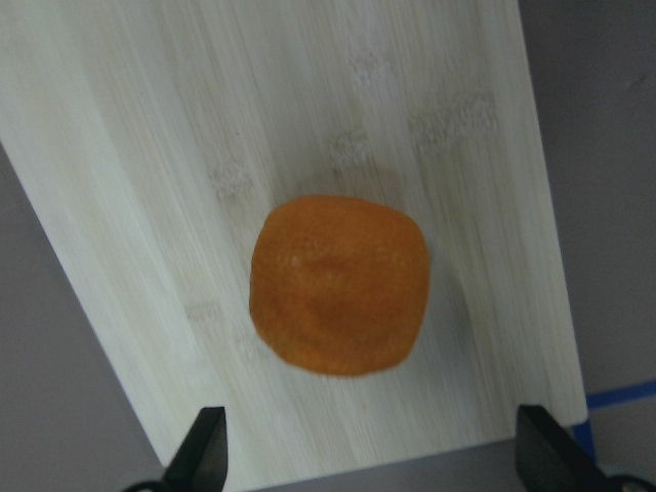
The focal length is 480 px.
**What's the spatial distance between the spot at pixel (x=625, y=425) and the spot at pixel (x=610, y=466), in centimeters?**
That's roughly 2.9 centimeters.

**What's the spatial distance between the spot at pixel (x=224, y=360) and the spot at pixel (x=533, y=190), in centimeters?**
That's roughly 17.8 centimeters.

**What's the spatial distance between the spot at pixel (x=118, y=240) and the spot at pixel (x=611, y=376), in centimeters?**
That's roughly 26.9 centimeters.

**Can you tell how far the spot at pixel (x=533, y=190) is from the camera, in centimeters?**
Approximately 21.8 centimeters.

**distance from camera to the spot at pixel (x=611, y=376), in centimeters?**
The depth is 25.6 centimeters.

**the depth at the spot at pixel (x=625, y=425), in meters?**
The spot at pixel (x=625, y=425) sits about 0.266 meters away.

